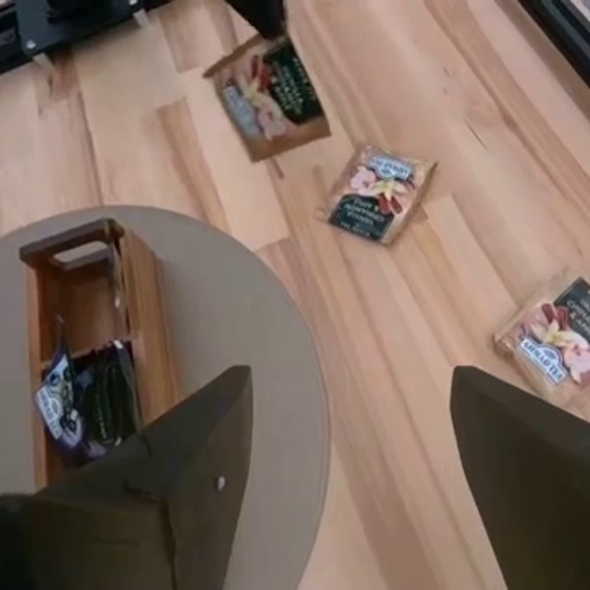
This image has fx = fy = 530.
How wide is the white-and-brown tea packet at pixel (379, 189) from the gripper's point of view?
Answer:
It measures about 6 centimeters.
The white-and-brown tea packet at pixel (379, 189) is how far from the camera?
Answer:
That's 39 centimeters.
